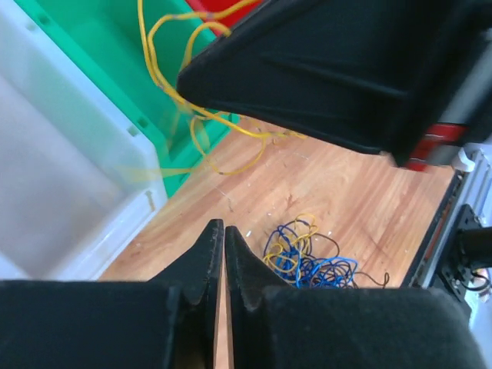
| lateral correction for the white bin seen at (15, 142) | Left. |
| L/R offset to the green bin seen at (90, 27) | Left 13.2 cm. |
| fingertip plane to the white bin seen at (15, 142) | 10.6 cm. |
